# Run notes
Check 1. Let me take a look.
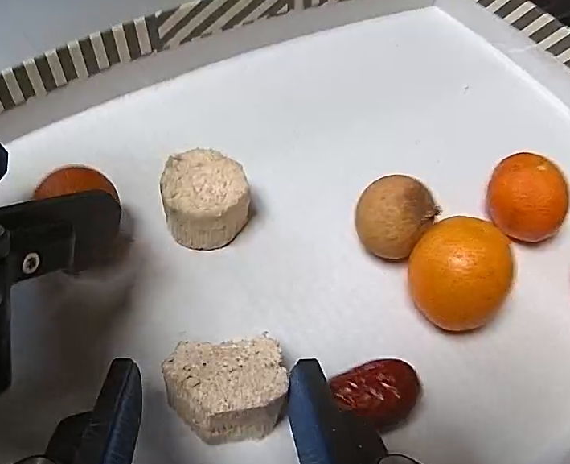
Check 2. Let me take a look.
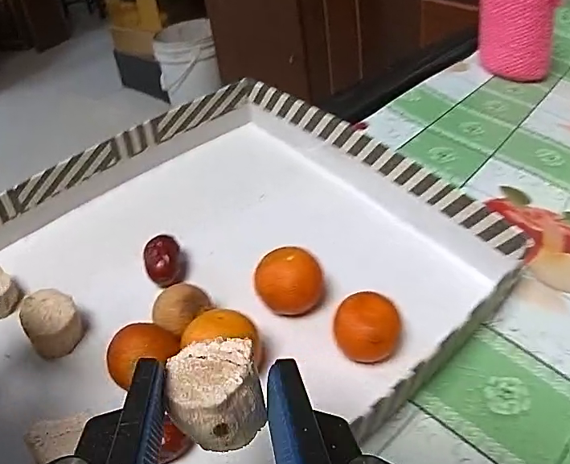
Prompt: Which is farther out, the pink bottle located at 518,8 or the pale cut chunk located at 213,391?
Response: The pink bottle.

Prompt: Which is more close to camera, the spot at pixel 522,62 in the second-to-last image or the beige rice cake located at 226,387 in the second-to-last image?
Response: The beige rice cake located at 226,387 in the second-to-last image.

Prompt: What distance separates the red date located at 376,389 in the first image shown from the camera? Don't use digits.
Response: Twelve centimetres.

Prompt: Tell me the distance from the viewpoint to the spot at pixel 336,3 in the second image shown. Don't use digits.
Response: One hundred thirty-six centimetres.

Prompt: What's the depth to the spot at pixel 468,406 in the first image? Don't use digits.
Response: Thirteen centimetres.

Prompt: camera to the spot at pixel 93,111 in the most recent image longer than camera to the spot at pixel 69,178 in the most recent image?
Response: Yes.

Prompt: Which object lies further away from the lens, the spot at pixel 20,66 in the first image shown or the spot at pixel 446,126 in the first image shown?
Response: The spot at pixel 446,126 in the first image shown.

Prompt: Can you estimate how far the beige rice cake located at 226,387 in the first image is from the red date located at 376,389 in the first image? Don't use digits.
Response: Four centimetres.

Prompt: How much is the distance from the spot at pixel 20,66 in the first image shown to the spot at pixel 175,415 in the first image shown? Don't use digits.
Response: Fifteen centimetres.

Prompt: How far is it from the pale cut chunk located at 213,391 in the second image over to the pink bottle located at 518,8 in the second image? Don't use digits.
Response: Forty-three centimetres.

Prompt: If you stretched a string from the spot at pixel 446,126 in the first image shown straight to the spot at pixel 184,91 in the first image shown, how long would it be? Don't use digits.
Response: Twelve centimetres.

